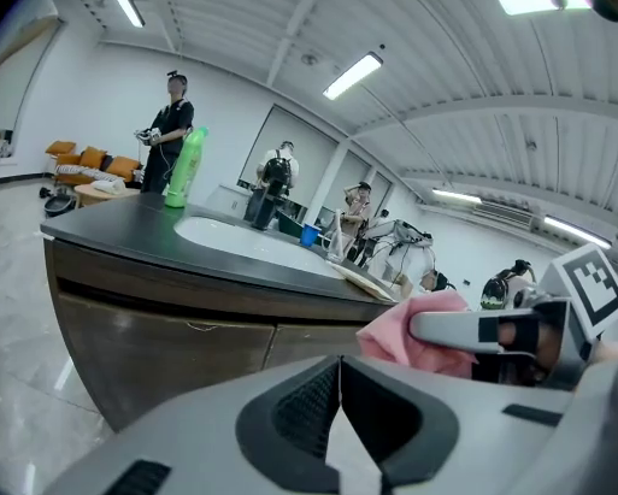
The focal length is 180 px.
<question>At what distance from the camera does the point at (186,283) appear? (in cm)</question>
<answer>22.9 centimetres, roughly.</answer>
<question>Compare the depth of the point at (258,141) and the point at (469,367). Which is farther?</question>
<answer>The point at (258,141), it's more distant.</answer>
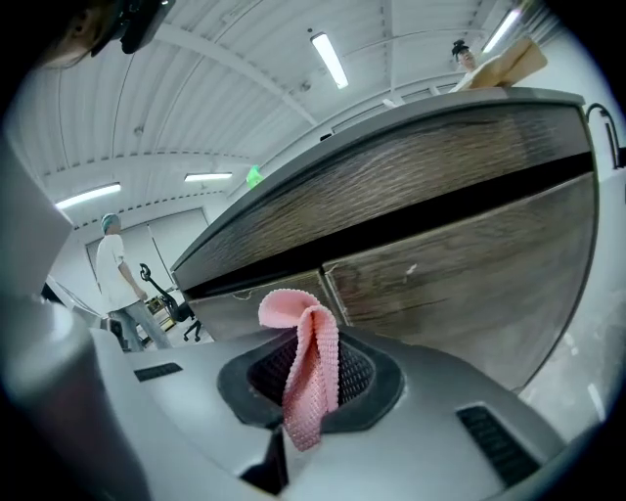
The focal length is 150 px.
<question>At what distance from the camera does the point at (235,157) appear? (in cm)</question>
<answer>301.7 centimetres, roughly.</answer>
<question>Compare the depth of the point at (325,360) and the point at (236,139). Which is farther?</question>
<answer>The point at (236,139), it's more distant.</answer>
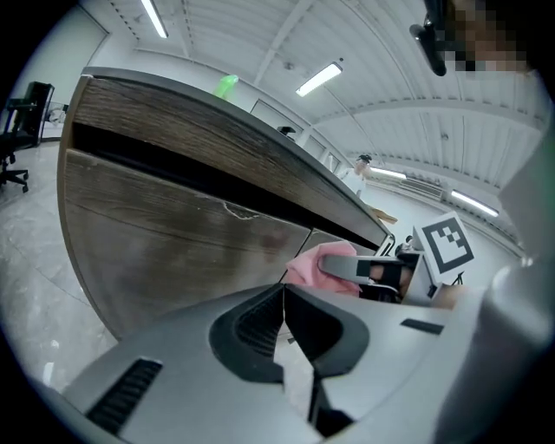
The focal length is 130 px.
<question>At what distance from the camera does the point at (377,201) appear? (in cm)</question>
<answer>420.8 centimetres, roughly.</answer>
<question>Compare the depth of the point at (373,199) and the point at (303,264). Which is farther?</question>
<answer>The point at (373,199), it's more distant.</answer>
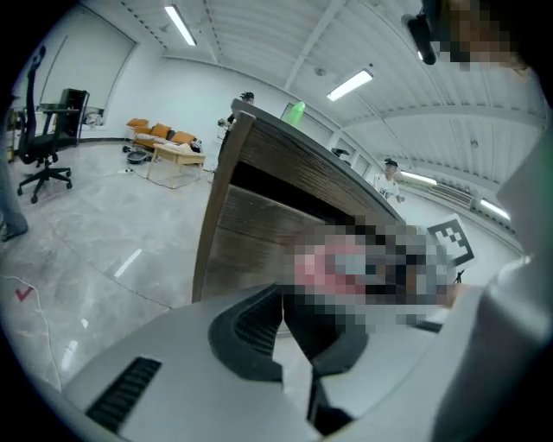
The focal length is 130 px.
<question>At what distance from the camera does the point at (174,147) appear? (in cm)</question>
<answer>127.2 centimetres, roughly.</answer>
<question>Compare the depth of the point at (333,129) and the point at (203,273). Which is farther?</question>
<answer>The point at (333,129), it's more distant.</answer>
